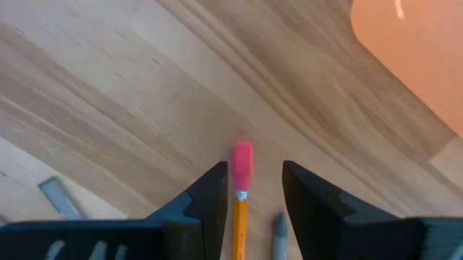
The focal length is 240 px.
In the wrist view, how should the gripper be shifted to sit in line with the pencil near column 241, row 189? Reply in plain English.
Answer: 0.8 cm to the left and 2.1 cm down in the tool frame.
How much further along its pointing direction must the tool tip go to reach the level of the pencil near column 241, row 189? Tell me briefly.
Answer: 1.5 cm along the approach axis.
